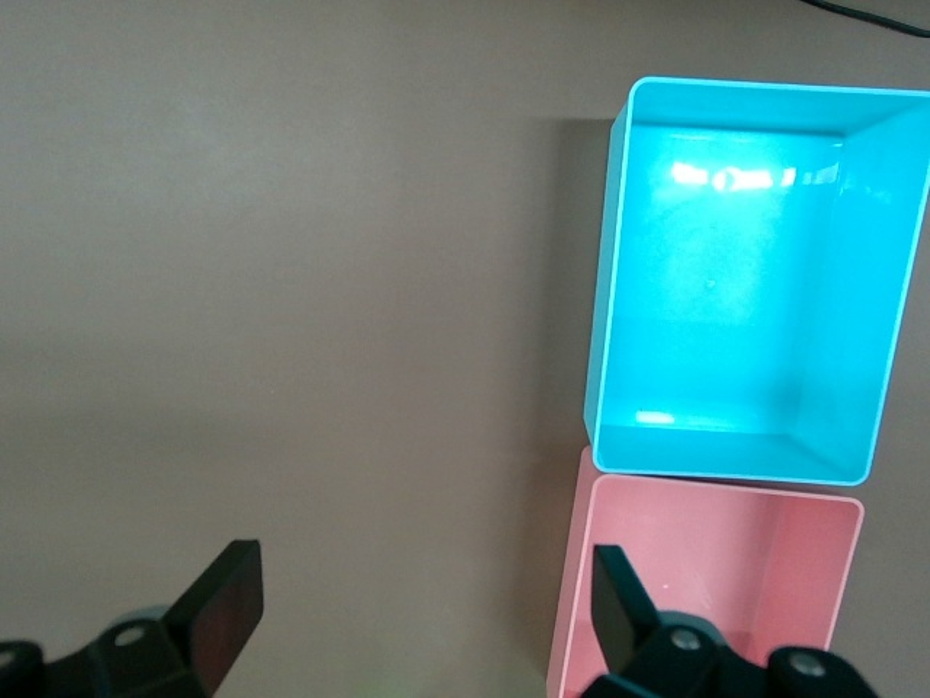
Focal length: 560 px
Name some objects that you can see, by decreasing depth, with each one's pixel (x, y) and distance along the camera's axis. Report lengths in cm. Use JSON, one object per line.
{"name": "pink plastic bin", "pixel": [769, 569], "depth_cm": 60.5}
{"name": "blue plastic bin", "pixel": [759, 240], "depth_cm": 54.4}

